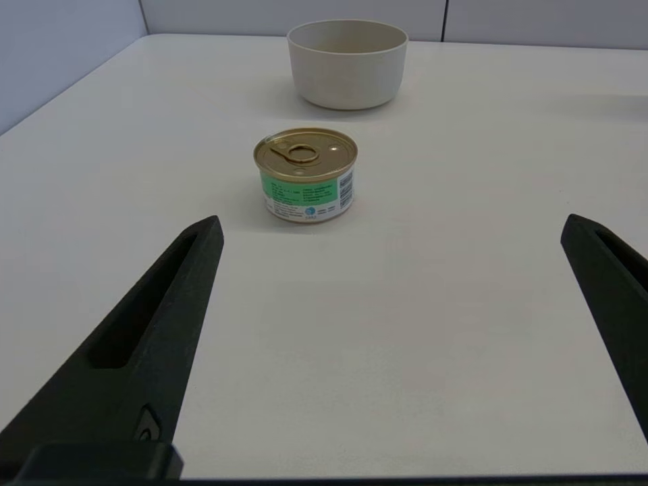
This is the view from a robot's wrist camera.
- Looking at this photo, is the tin at [306, 174] or the beige bowl at [347, 63] farther from where the picture was taken?
- the beige bowl
- Tell me the distance from the viewpoint to the surface at [644, 241]. (in mm)
- 265 mm
- Please report the distance between the lens and the surface at [151, 150]. (in mm)
- 377 mm
